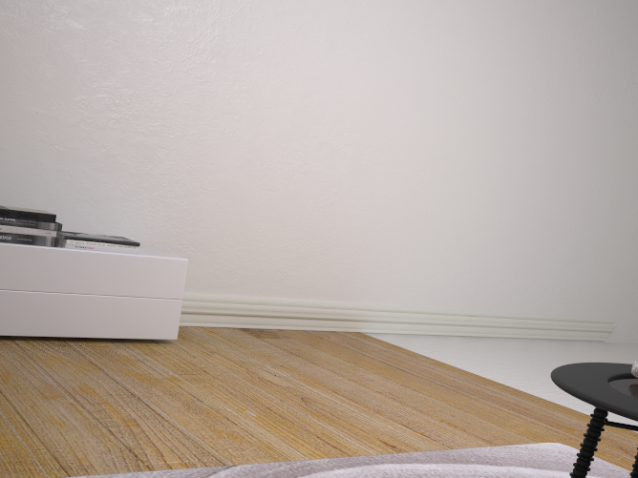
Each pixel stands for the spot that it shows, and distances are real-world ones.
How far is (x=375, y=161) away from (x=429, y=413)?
2248 mm

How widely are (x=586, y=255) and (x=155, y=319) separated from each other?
3654mm

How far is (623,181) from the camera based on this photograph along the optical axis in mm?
6560

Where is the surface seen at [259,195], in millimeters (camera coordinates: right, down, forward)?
(-340, -255, 4959)

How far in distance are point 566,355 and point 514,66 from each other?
205 centimetres

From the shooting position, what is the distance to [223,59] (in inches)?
187

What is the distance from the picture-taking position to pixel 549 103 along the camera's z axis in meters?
6.05

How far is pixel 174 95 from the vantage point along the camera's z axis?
15.2ft

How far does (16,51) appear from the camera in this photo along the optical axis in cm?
423

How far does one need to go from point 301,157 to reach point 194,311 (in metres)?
1.09

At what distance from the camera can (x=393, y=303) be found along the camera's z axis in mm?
5528

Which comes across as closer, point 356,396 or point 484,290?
point 356,396

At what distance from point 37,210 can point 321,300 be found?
1828 mm

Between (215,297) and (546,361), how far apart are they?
6.93 feet

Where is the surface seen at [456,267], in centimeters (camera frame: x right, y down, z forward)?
(94, 20, 577)

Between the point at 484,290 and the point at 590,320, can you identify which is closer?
the point at 484,290

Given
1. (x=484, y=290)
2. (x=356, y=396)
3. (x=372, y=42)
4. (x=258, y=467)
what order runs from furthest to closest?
(x=484, y=290)
(x=372, y=42)
(x=356, y=396)
(x=258, y=467)

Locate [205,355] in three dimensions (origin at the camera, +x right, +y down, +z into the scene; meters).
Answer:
(-0.52, 0.55, 4.08)

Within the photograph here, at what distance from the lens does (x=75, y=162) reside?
174 inches

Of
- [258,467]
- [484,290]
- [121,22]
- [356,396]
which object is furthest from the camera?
[484,290]

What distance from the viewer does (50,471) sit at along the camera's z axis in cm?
231

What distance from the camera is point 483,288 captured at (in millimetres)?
5919
